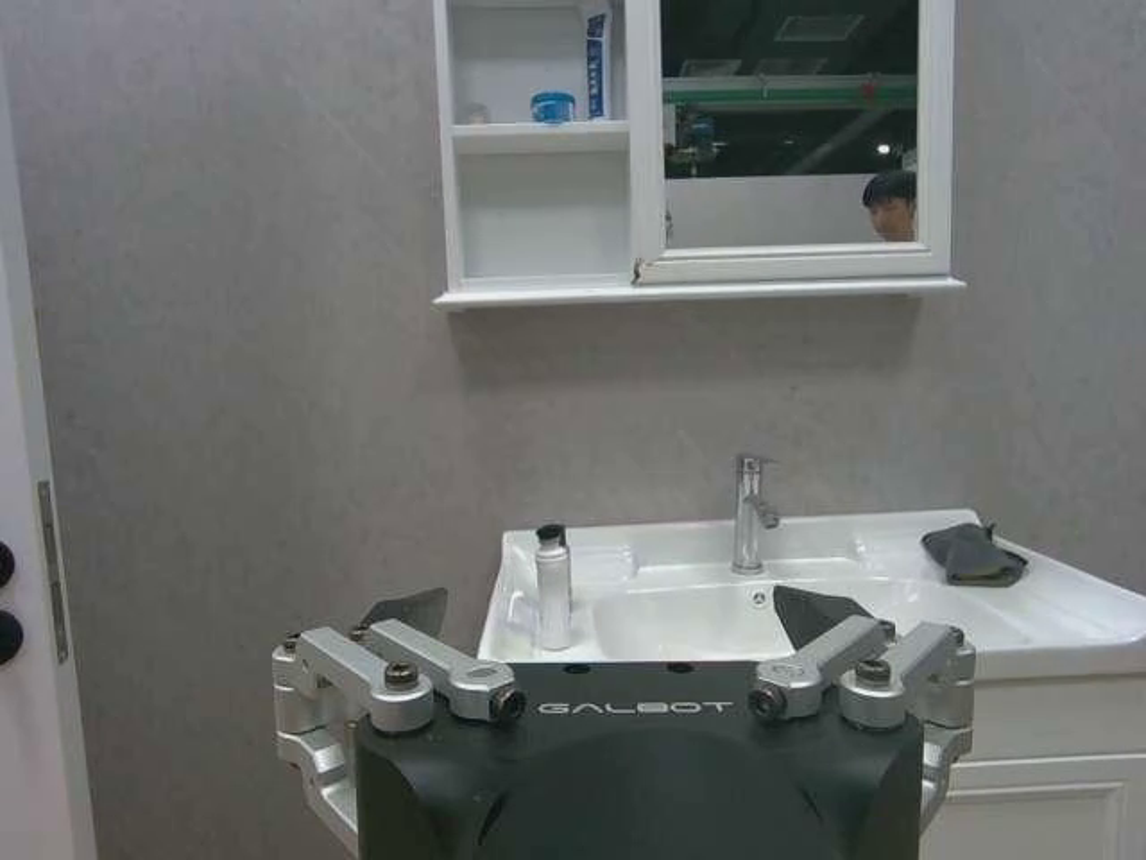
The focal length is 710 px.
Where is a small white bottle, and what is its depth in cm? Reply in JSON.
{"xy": [555, 577], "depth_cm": 76.8}
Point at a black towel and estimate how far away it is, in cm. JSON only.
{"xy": [964, 550], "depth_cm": 91.9}
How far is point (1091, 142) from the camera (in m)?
1.000
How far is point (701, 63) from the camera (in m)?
0.919
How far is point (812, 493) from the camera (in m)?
1.068
